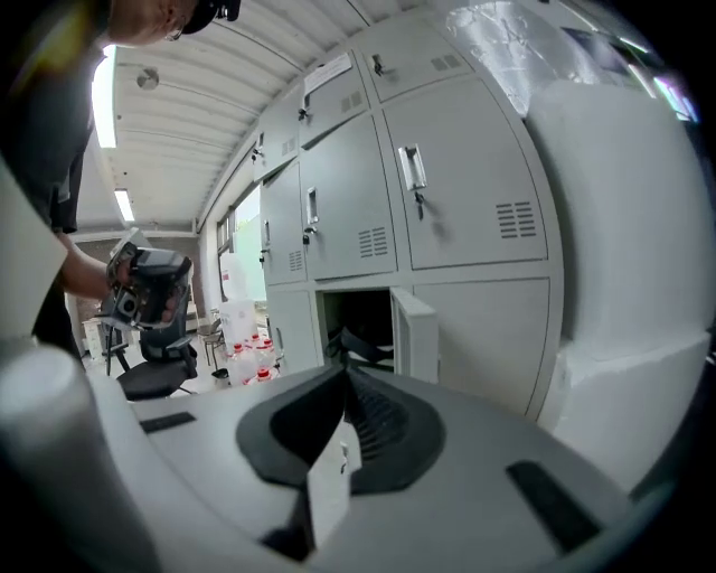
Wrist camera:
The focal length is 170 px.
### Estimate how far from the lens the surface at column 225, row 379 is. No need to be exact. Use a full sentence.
From the lens, the surface at column 225, row 379 is about 47 inches away.

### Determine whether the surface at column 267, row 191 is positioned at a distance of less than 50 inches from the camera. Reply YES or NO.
YES

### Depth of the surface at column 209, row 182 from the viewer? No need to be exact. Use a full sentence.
The picture puts the surface at column 209, row 182 at a depth of 85 inches.

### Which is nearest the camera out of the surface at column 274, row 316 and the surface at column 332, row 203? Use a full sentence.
Between the surface at column 274, row 316 and the surface at column 332, row 203, the one more in the foreground is the surface at column 332, row 203.

